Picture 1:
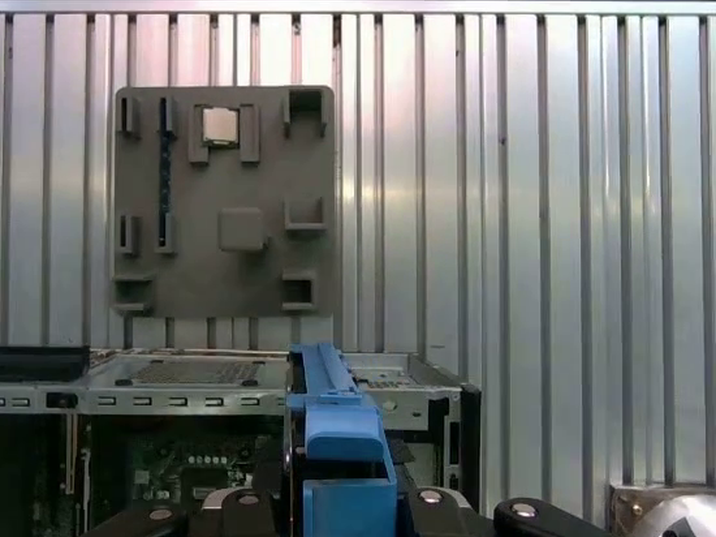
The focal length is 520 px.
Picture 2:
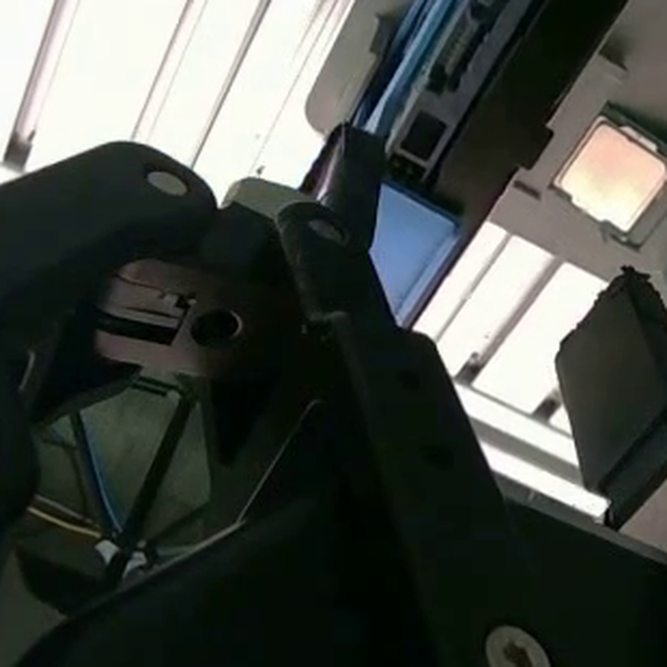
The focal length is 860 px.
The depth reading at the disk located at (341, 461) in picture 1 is 12.6 centimetres.
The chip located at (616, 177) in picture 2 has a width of 3.1 centimetres.
